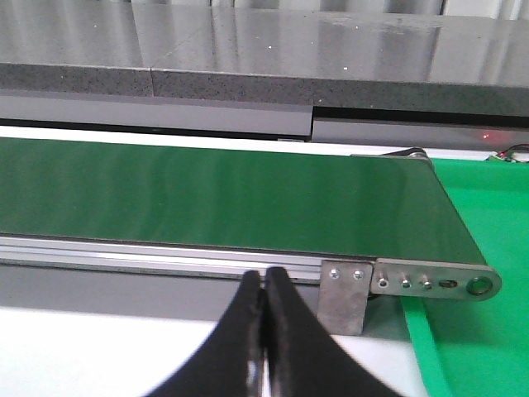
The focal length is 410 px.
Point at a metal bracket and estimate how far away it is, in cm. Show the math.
Position in the image: (344, 279)
Endpoints: (319, 295), (366, 299)
Span in the image = √((366 − 319)² + (299 − 295)²) = 47 px
True span ≈ 3.2 cm
Depth = focal length × true span / span in the image = 410 × 3.2 / 47 = 27.9 cm
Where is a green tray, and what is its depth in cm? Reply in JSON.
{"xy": [471, 345], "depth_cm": 29.4}
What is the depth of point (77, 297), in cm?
32.9
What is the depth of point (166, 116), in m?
0.587
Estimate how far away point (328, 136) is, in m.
0.593
